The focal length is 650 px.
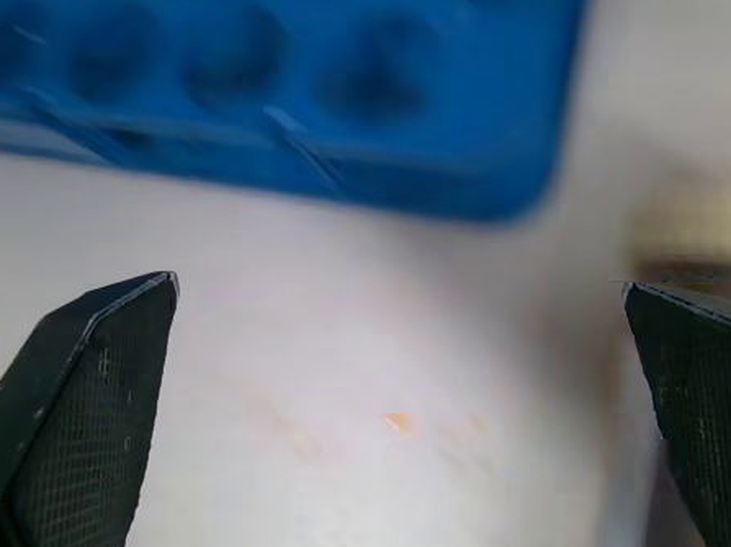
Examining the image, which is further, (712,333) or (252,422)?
(252,422)

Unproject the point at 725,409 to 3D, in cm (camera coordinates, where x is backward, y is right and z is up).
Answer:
(-7.7, 4.2, -1.6)

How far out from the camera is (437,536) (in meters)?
0.166

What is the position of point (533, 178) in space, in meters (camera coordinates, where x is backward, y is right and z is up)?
(-0.174, 0.045, 0.026)

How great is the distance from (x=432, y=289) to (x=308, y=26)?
76 mm

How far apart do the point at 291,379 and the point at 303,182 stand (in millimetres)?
58

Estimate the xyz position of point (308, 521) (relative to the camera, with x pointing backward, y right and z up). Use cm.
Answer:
(-17.6, -1.5, -6.7)

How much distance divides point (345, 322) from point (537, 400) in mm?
55

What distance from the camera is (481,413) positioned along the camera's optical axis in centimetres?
16.9

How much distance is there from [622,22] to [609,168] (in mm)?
42

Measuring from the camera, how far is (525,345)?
168 millimetres

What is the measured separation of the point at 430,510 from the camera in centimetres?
16.8

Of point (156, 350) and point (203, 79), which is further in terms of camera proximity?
point (203, 79)

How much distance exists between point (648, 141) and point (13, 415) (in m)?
0.156

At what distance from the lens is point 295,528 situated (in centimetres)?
17.6

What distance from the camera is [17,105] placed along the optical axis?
180 mm

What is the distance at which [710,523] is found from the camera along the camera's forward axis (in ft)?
0.264

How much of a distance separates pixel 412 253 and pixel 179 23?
8.9cm

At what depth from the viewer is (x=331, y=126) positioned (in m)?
0.149

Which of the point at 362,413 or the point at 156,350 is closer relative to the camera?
the point at 156,350

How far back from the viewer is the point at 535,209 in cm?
17.3
